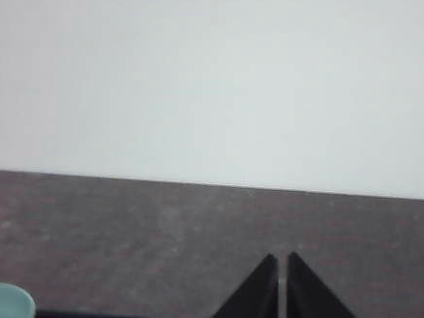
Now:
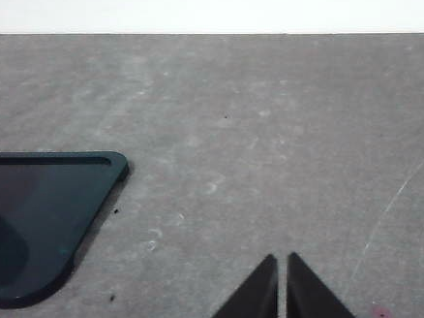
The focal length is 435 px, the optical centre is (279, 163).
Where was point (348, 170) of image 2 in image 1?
out of view
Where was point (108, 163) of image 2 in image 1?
out of view
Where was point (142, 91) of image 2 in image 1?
[175, 248]
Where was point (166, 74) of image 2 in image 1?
[196, 229]
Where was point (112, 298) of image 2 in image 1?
out of view
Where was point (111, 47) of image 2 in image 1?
[150, 195]
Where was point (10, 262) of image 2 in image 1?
out of view
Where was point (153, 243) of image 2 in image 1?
out of view
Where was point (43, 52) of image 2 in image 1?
[89, 198]
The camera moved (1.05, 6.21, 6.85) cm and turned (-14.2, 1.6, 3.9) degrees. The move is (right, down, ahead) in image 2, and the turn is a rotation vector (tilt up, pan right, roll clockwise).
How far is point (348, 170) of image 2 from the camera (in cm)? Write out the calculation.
In image 1: out of view, so can't triangulate
Depth ≈ 37.2 cm
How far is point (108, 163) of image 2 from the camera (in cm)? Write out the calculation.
In image 1: out of view, so can't triangulate
Depth ≈ 37.9 cm
